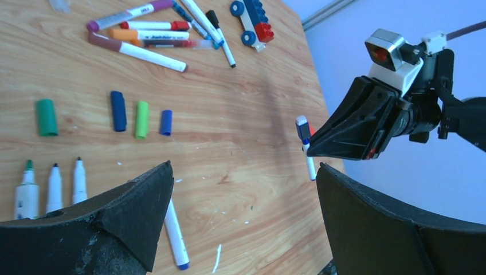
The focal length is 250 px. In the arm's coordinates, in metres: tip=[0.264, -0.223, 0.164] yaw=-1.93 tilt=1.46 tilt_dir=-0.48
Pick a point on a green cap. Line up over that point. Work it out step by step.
Green cap: pixel (44, 105)
Going straight down, the gripper lands at: (128, 209)
Error right in the picture ≈ -0.093 m
Error up in the picture ≈ 0.066 m
Picture right, in the arm's axes = (cos(yaw), sin(yaw)) = (cos(-1.93), sin(-1.93)) = (-0.352, -0.936)
Picture up, in the arm's axes = (-sin(yaw), cos(yaw)) = (0.936, -0.352)
Move = error right * picture right + error up * picture up = -0.093 * (-0.352, -0.936) + 0.066 * (0.936, -0.352) = (0.095, 0.064) m
Target = tip + move = (0.264, -0.223) + (0.095, 0.064) = (0.359, -0.159) m
Distance to move = sqrt(0.095^2 + 0.064^2) = 0.115 m
Lined up before the move (within 0.02 m)? 0.115 >= 0.02, so no
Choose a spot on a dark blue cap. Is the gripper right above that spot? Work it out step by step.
Dark blue cap: pixel (118, 111)
Going straight down, the gripper lands at: (128, 209)
Error right in the picture ≈ -0.038 m
Error up in the picture ≈ 0.089 m
Picture right, in the arm's axes = (cos(yaw), sin(yaw)) = (cos(-1.93), sin(-1.93)) = (-0.352, -0.936)
Picture up, in the arm's axes = (-sin(yaw), cos(yaw)) = (0.936, -0.352)
Move = error right * picture right + error up * picture up = -0.038 * (-0.352, -0.936) + 0.089 * (0.936, -0.352) = (0.097, 0.004) m
Target = tip + move = (0.264, -0.223) + (0.097, 0.004) = (0.361, -0.219) m
Distance to move = sqrt(0.097^2 + 0.004^2) = 0.097 m
Lined up (within 0.02 m)? 0.097 >= 0.02, so no
